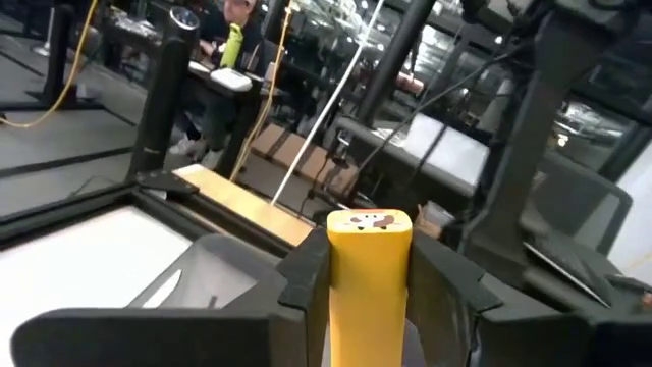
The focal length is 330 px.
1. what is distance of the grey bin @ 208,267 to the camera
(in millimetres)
275 mm
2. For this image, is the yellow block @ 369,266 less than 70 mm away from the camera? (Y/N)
N
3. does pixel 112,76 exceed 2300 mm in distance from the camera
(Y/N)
Y
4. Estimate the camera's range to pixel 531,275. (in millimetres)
583 mm
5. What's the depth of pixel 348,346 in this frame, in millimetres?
104 mm
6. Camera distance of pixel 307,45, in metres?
3.122 m
